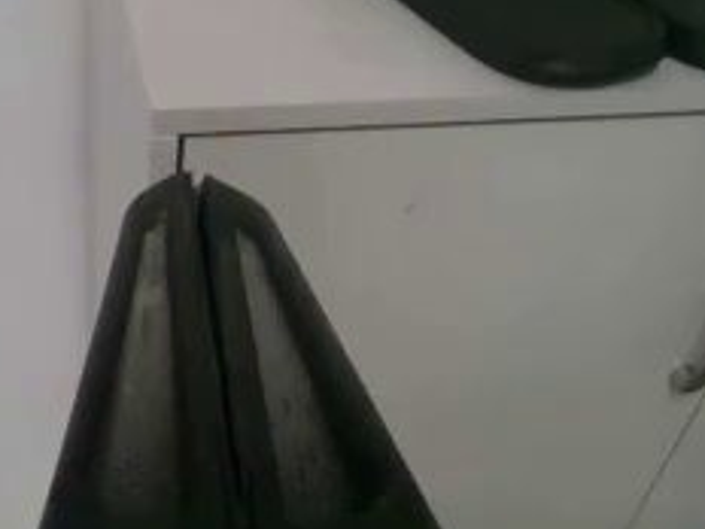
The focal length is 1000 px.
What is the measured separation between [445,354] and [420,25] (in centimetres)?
12.8

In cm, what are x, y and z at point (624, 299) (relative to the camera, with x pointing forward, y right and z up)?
(41.8, 10.1, -1.3)

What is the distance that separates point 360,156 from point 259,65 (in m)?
0.044

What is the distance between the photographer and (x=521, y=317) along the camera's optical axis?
40.5 centimetres

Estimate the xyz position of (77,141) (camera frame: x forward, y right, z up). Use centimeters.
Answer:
(60.4, -17.3, 7.8)

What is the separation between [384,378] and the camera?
405 millimetres

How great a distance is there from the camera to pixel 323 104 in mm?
309

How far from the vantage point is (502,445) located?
1.516 feet

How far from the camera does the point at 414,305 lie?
1.253ft

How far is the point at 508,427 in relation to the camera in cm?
45.4

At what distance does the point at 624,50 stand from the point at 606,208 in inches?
2.34

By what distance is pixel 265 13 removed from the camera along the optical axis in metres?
0.351

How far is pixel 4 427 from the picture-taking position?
742 mm

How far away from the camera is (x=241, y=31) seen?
338 mm

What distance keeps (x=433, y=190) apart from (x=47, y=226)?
0.367m

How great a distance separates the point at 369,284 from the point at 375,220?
30 millimetres

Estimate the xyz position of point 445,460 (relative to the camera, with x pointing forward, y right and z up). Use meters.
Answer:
(0.456, 0.037, -0.086)
